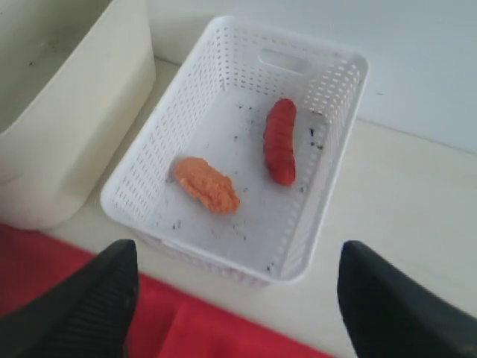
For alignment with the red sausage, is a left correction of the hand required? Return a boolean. false
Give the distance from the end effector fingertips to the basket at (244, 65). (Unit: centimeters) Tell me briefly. Distance from the fingertips to the basket at (244, 65): 28.5cm.
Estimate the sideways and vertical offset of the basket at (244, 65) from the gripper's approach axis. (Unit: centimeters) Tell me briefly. The gripper should go 0.9cm to the right and 3.8cm up.
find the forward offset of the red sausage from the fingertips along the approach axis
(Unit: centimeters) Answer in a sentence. Along the tool axis, the red sausage sits beyond the tool tip by 25.1cm.
